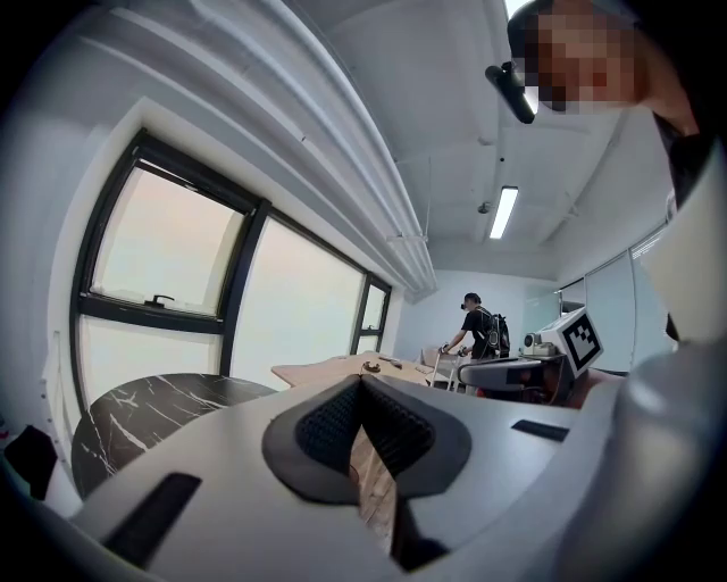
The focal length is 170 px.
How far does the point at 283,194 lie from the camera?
0.945 metres

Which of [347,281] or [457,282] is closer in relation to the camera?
[347,281]

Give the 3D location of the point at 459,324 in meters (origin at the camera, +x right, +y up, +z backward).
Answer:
(2.072, -0.708, -3.311)

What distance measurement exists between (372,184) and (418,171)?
1.552 m

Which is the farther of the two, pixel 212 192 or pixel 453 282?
pixel 453 282

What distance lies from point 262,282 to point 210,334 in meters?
0.522

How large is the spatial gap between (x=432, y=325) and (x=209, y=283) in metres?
3.714

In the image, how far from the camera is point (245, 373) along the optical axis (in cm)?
109.4

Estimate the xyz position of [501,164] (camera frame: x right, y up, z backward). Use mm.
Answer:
(1750, 1592, -1491)

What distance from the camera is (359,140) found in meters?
0.701

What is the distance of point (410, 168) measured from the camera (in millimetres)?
2046

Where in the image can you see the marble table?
(147, 404)

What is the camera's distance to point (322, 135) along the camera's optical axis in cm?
67.5

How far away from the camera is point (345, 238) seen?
1476 mm

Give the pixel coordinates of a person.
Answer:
(482, 329)

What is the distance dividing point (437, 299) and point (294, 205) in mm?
3435

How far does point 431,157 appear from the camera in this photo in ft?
5.700

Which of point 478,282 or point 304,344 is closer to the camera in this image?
point 304,344

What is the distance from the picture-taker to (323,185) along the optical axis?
113.0 cm
